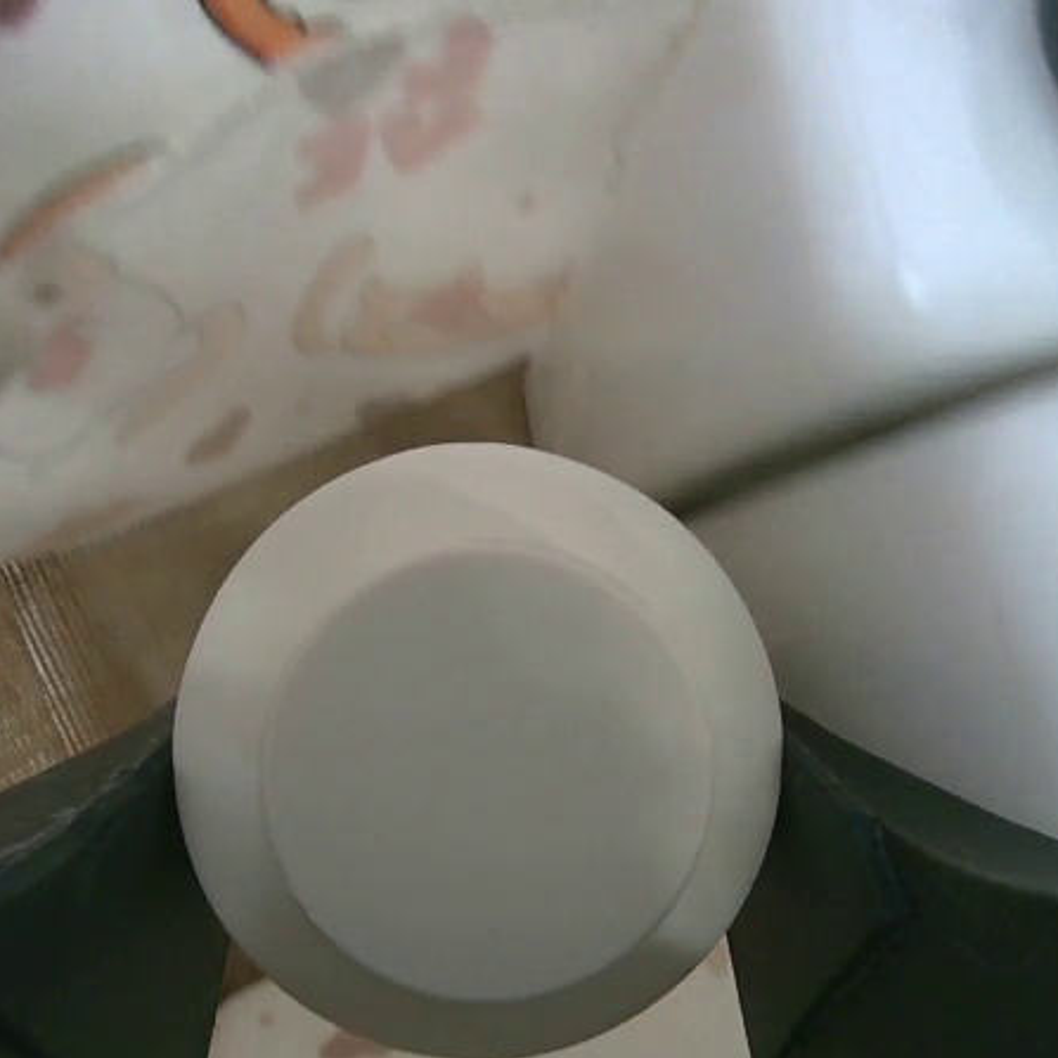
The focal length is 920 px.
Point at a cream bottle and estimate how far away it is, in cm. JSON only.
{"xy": [476, 784], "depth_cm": 8.6}
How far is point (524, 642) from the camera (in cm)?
8.5
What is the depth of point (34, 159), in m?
0.098
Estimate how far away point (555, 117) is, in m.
0.124
